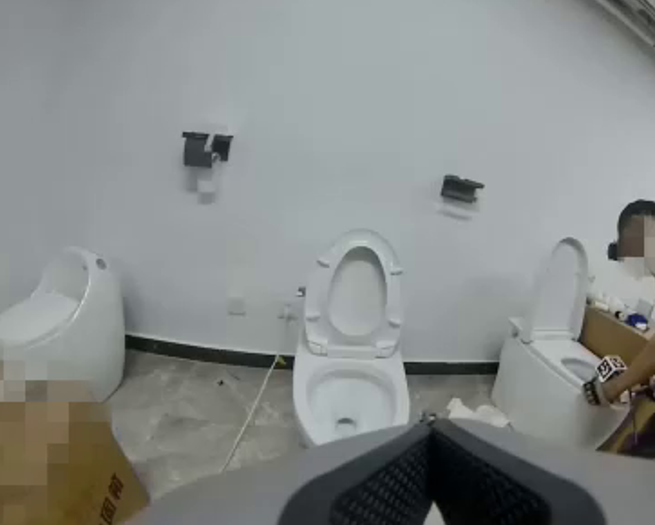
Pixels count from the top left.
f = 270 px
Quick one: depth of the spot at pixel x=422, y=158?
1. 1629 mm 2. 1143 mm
2
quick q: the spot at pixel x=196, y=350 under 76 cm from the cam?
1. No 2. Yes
1
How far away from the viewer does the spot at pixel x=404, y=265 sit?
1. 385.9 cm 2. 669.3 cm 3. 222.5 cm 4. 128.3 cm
4
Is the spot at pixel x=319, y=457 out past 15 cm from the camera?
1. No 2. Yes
1
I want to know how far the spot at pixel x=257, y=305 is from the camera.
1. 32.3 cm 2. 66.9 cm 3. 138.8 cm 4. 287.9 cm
3
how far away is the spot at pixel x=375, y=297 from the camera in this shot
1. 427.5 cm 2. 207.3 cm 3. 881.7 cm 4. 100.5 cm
4
